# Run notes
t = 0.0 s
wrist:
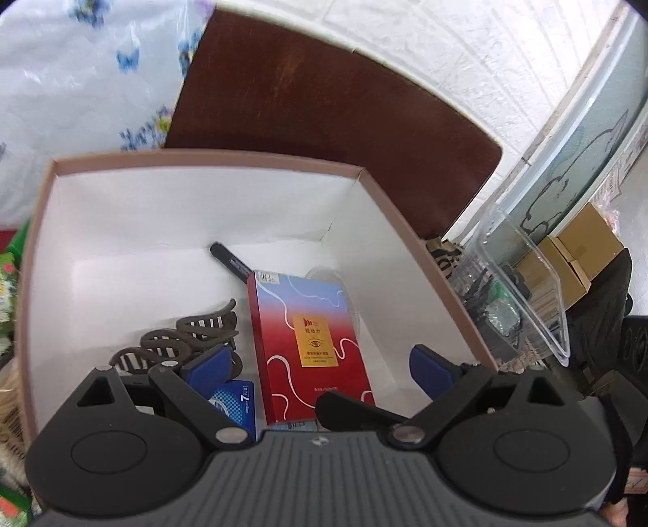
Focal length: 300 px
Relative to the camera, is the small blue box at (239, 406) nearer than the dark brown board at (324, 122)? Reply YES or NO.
YES
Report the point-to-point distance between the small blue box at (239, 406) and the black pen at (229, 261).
0.142 metres
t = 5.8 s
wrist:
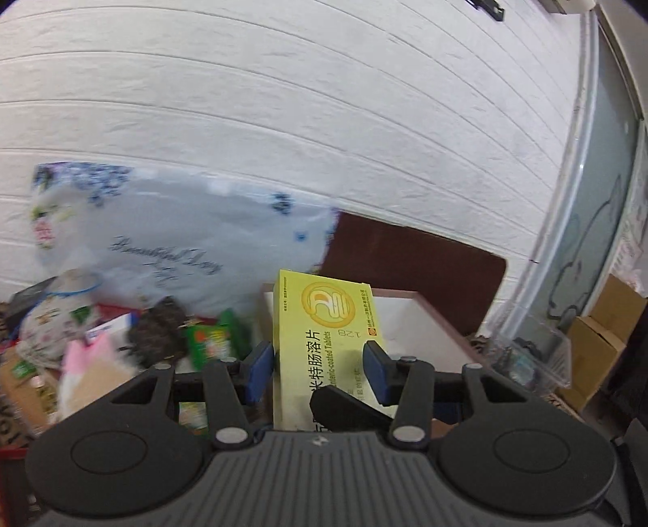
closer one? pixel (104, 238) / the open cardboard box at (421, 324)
pixel (104, 238)
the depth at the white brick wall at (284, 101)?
0.376 metres
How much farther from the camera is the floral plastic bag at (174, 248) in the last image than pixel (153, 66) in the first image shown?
0.242 metres
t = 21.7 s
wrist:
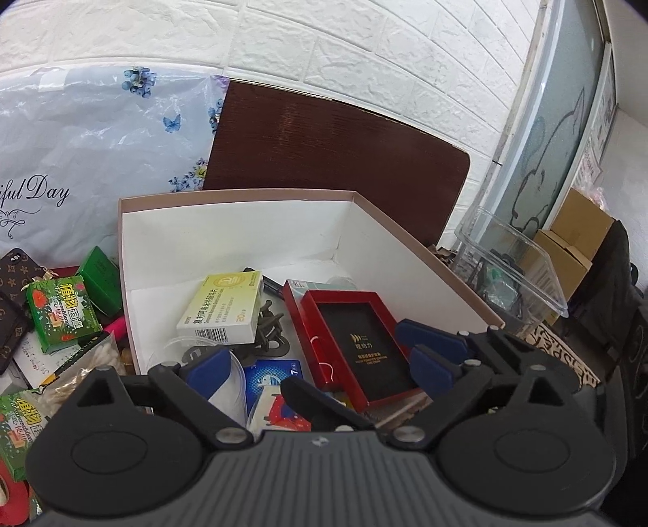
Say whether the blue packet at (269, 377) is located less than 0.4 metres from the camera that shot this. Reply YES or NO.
YES
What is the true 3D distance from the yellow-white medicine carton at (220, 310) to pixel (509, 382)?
0.226 metres
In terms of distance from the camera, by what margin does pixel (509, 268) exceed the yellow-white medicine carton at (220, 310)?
0.124 metres
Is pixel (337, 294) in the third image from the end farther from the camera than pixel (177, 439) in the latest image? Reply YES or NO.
YES
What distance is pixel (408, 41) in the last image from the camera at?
0.338 metres
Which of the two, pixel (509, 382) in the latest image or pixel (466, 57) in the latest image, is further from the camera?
pixel (466, 57) in the latest image
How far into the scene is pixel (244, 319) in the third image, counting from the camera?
0.237 metres
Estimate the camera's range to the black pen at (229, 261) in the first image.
0.290 metres
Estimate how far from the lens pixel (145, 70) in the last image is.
0.197 metres
